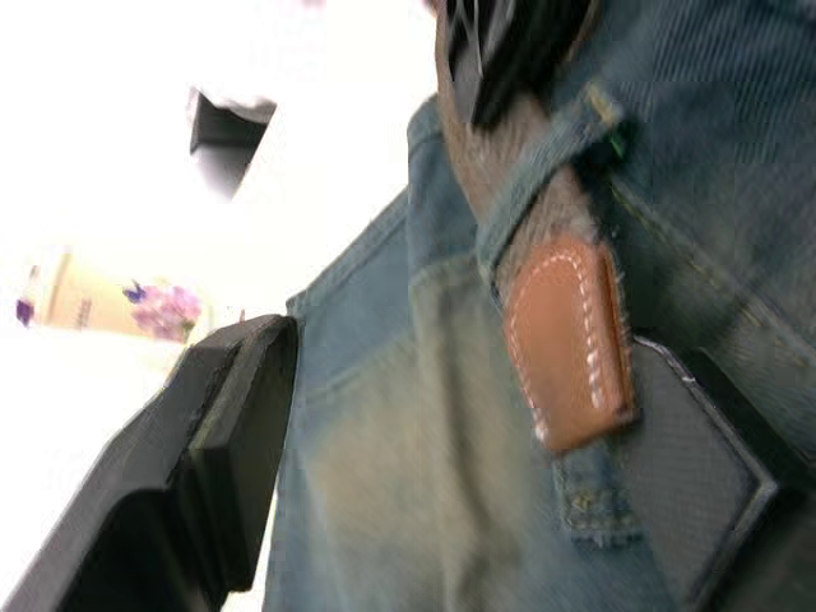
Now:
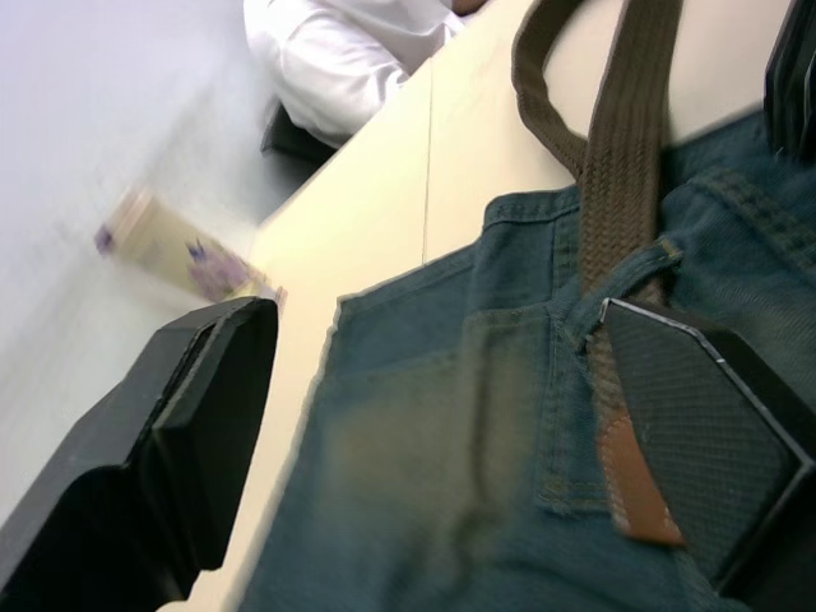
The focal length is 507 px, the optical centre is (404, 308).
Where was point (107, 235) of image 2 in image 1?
[25, 306]
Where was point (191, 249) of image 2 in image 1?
[128, 291]
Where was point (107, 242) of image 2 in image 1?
[27, 313]
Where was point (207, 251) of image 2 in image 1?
[148, 289]
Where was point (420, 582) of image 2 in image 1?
out of view
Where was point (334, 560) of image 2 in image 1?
out of view
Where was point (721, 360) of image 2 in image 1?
on the gripper
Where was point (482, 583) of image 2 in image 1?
out of view
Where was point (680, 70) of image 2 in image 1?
out of view
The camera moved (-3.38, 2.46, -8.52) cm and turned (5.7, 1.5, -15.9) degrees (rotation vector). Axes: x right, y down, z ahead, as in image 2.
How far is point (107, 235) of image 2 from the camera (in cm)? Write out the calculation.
Match in image 1: (25, 306)
Lens distortion: small
Corrected for the turn = (25, 306) rotated by (-5.7, -1.5, 15.9) degrees = (15, 249)
Disparity in x = 15 - 107 = -92 px
Pixels from centre = 15 - 404 = -389 px
Depth = (focal length × move right - pixels from centre × move ahead) / disparity = (507 × (-3.38) - (-389) × (-8.52)) / (-92) = (-1713.66 - 3314.28) / (-92) = -5027.94 / (-92) = 54.7 cm
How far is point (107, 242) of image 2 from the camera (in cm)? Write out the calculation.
Match in image 1: (27, 313)
Lens distortion: small
Corrected for the turn = (27, 313) rotated by (-5.7, -1.5, 15.9) degrees = (14, 256)
Disparity in x = 14 - 107 = -93 px
Pixels from centre = 14 - 404 = -390 px
Depth = (focal length × move right - pixels from centre × move ahead) / disparity = (507 × (-3.38) - (-390) × (-8.52)) / (-93) = (-1713.66 - 3322.8) / (-93) = -5036.46 / (-93) = 54.2 cm
